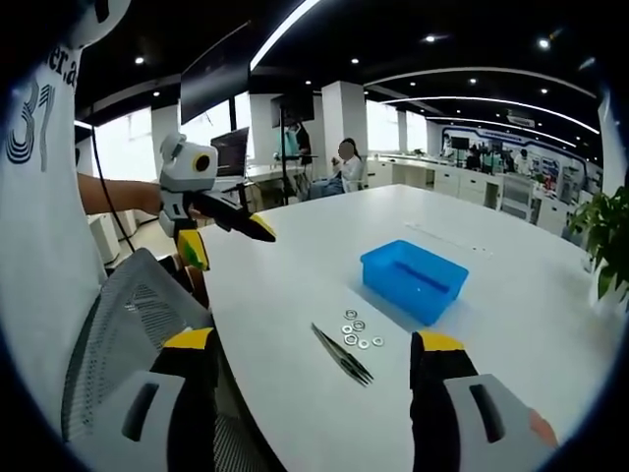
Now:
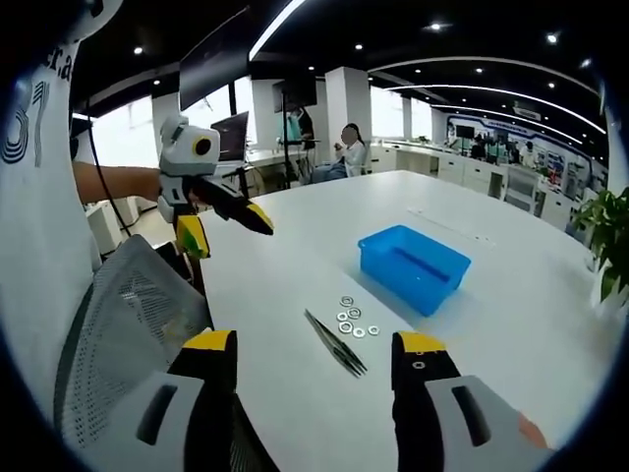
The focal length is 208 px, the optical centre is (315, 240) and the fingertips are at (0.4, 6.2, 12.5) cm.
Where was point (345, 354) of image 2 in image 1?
[352, 365]
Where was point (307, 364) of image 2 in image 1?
[314, 375]
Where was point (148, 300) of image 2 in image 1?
[154, 313]
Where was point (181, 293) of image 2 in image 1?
[185, 306]
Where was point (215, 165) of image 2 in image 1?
[214, 180]
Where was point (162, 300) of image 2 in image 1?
[168, 313]
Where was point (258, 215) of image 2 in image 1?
[262, 226]
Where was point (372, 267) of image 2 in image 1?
[374, 281]
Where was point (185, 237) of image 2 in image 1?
[185, 250]
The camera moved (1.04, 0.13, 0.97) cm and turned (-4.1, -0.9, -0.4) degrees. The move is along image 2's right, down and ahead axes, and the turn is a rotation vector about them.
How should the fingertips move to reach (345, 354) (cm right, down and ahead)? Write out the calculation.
In image 1: (352, 365)
Lens distortion: too large to triangulate
Estimated depth ~ 21.8 cm
Right of the camera ~ 3.6 cm
Down from the camera ~ 13.5 cm
Offset = (right, down, depth) - fingertips = (3.6, 13.5, 21.8) - (0.4, 6.2, 12.5) = (3.2, 7.3, 9.3) cm
Between the fingers? no
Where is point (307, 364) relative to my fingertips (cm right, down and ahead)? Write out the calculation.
In image 1: (314, 375)
Lens distortion: too large to triangulate
Estimated depth ~ 20.9 cm
Right of the camera ~ -1.0 cm
Down from the camera ~ 14.2 cm
Offset = (right, down, depth) - fingertips = (-1.0, 14.2, 20.9) - (0.4, 6.2, 12.5) = (-1.4, 8.0, 8.4) cm
Between the fingers? no
